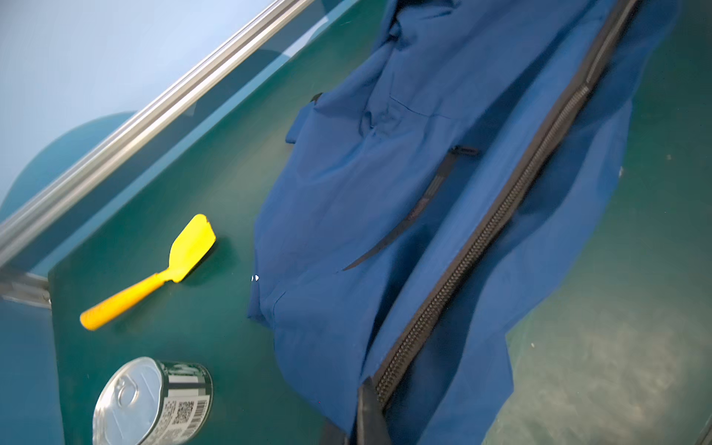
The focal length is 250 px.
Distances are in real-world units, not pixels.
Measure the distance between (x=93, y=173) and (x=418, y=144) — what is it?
1.683 feet

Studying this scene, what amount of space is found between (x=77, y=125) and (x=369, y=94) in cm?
46.2

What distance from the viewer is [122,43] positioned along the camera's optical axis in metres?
0.38

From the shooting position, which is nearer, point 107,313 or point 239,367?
point 239,367

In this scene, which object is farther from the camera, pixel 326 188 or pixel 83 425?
pixel 83 425

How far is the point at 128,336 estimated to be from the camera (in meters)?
0.34

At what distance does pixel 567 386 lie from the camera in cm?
19.3

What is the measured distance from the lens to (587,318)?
8.16 inches

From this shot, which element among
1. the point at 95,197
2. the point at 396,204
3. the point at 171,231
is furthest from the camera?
the point at 95,197

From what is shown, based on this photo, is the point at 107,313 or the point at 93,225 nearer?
the point at 107,313

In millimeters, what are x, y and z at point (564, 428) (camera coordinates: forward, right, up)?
(184, 159, -128)

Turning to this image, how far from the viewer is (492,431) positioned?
0.19 m

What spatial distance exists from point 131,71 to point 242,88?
0.17 meters

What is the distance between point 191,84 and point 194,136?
9.2cm

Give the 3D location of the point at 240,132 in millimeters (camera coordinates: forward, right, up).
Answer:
(459, -204, 188)

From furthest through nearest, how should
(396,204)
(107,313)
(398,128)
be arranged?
(107,313) → (398,128) → (396,204)

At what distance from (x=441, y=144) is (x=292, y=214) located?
0.17m

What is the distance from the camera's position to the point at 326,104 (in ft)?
1.01

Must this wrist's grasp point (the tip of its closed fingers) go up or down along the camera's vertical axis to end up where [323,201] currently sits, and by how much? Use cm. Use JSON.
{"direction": "up", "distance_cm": 9.2}

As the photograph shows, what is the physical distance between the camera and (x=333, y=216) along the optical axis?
0.28 meters

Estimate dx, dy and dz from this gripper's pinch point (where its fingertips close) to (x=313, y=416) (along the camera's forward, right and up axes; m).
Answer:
(0.141, -0.034, -0.102)

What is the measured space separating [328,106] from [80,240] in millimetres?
514

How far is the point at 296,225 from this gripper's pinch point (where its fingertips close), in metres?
0.20

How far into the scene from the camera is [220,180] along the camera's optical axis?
418mm

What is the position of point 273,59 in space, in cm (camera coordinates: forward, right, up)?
(50.7, -15.8, 34.8)

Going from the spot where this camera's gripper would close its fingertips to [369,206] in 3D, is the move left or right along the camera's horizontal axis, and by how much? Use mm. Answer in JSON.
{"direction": "right", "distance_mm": 21}

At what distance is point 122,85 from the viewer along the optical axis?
1.316ft
